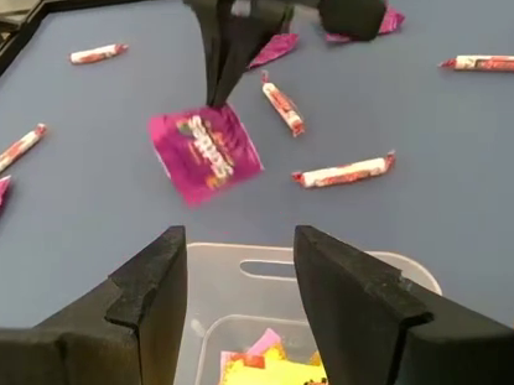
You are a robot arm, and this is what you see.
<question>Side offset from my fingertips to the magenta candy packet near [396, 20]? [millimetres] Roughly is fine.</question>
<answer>Right by 194 millimetres.</answer>
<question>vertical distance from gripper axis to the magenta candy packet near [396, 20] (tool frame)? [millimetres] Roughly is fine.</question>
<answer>Up by 71 millimetres.</answer>
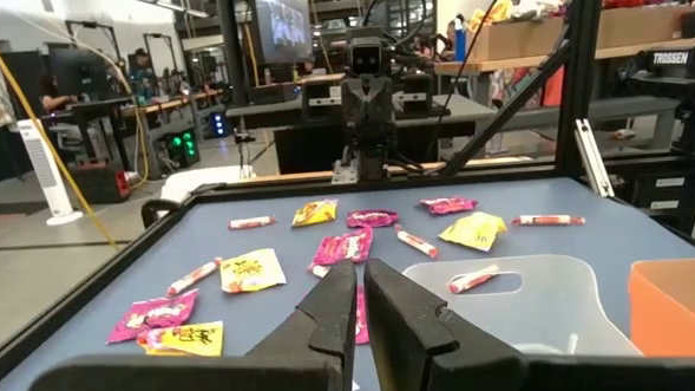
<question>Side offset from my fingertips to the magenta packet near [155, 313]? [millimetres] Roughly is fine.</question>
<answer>Left by 194 millimetres.</answer>
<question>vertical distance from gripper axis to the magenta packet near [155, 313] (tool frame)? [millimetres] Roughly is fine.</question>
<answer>Down by 184 millimetres.</answer>
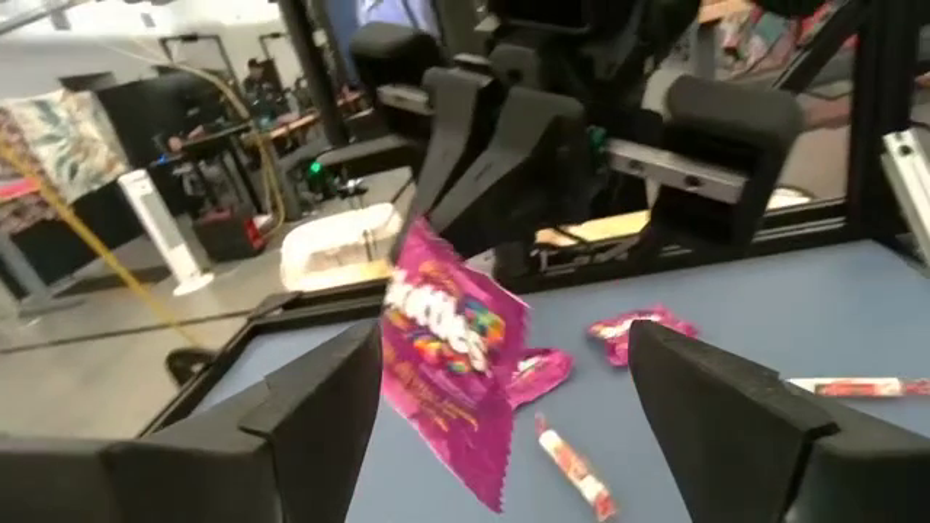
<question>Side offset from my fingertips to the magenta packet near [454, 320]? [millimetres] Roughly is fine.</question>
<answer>Left by 14 millimetres.</answer>
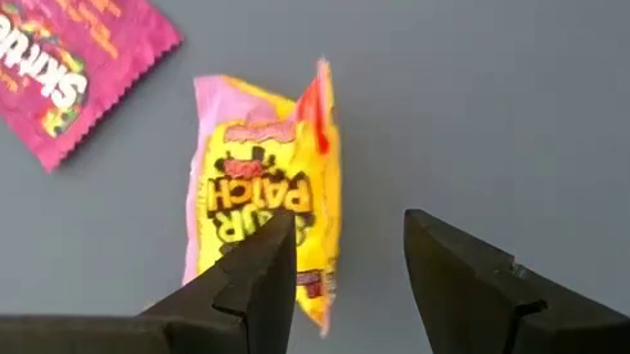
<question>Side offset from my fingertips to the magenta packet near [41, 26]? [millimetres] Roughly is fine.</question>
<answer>Left by 116 millimetres.</answer>
